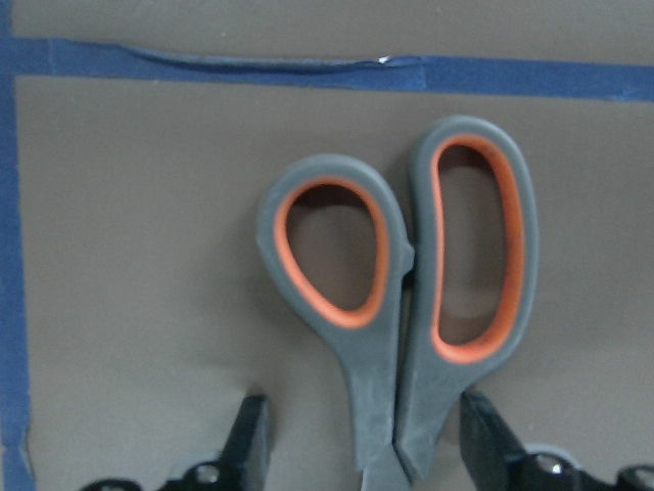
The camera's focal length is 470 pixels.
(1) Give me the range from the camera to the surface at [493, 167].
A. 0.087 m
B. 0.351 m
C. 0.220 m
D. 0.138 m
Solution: D
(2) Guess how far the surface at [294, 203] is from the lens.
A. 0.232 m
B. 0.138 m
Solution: B
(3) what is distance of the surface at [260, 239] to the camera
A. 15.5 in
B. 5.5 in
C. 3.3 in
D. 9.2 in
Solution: B
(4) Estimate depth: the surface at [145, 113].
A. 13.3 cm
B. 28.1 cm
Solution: A
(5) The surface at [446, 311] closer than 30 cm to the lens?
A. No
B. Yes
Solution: B
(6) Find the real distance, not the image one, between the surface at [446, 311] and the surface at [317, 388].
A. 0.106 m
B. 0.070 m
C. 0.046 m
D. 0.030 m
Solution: C
